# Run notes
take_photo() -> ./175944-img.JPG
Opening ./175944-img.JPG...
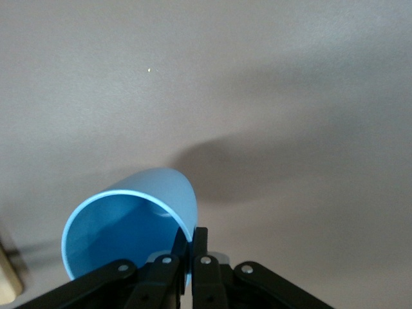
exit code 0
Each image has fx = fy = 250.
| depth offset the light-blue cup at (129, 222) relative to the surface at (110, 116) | -6.4 cm |
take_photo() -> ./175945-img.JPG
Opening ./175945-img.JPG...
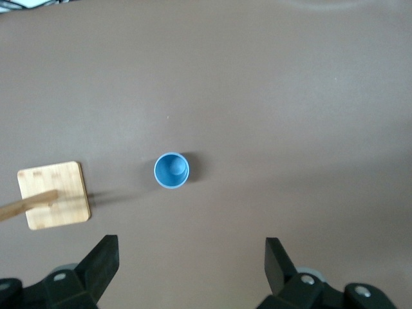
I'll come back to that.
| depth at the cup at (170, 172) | 65.8 cm |
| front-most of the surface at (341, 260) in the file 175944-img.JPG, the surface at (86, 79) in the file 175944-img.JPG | the surface at (86, 79) in the file 175944-img.JPG |
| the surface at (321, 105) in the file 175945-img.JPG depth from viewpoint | 65.9 cm |
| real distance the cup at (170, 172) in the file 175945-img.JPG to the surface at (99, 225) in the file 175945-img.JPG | 24.1 cm |
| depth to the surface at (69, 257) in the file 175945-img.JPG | 67.1 cm |
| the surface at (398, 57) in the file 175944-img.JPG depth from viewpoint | 24.9 cm |
